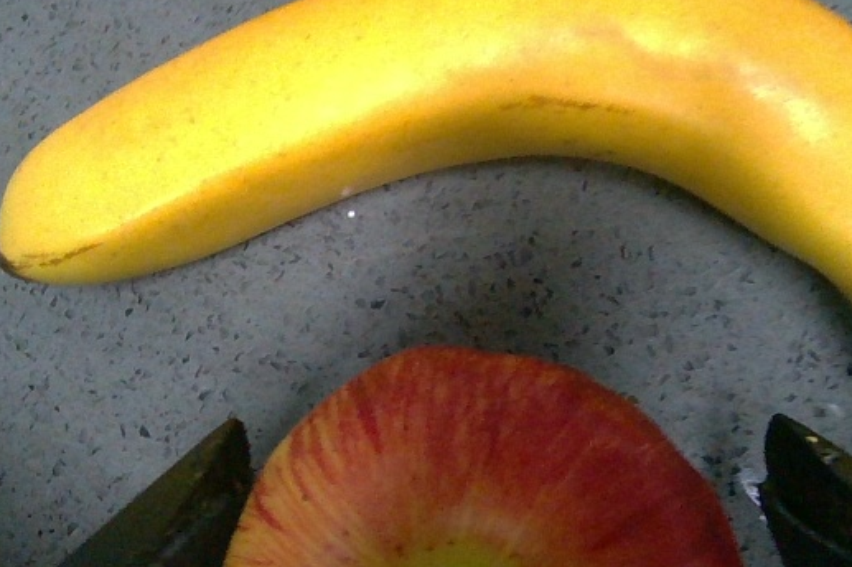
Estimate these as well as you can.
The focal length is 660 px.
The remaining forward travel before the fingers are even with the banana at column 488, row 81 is 40 mm.
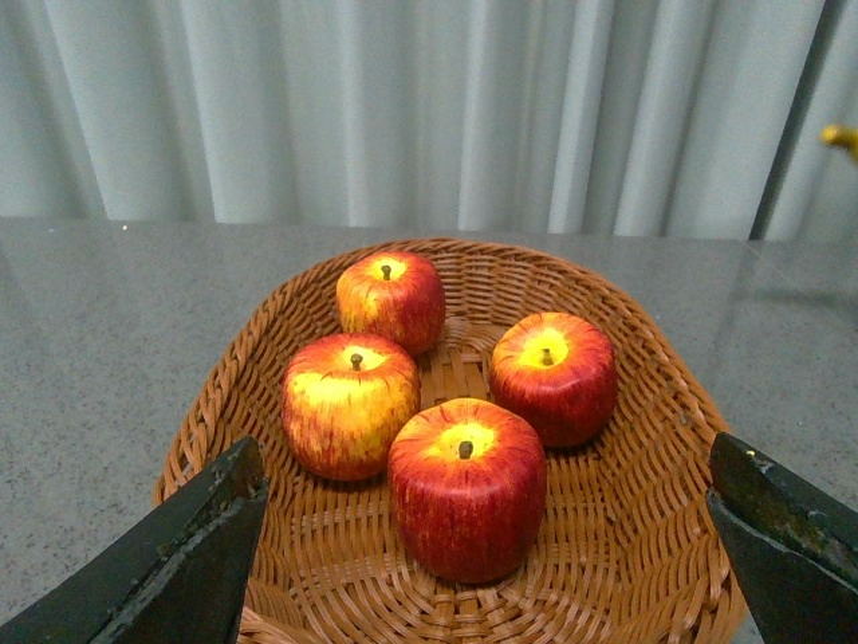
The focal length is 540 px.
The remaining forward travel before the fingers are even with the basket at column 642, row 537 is 77 mm.
